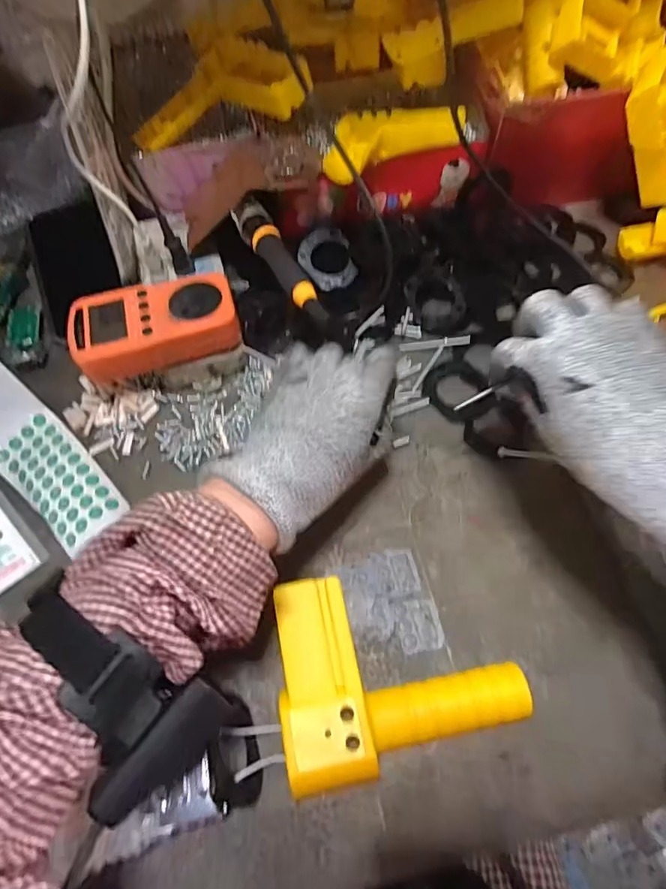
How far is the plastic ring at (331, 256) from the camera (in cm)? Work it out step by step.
Edges: (308, 233), (349, 286)
Real size across the view ≈ 6.2 cm
Size in the image = √((349 − 308)² + (286 − 233)²) = 67 px
Focal length ≈ 510 px
Depth = focal length × real size ÷ size in the image = 510 × 6.2 ÷ 67 = 47.2 cm
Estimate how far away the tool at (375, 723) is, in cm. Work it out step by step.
Edges: (277, 702), (532, 700)
Real size across the view ≈ 16.2 cm
Size in the image = √((532 − 277)² + (702 − 700)²) = 255 px
Depth = focal length × real size ÷ size in the image = 510 × 16.2 ÷ 255 = 32.4 cm
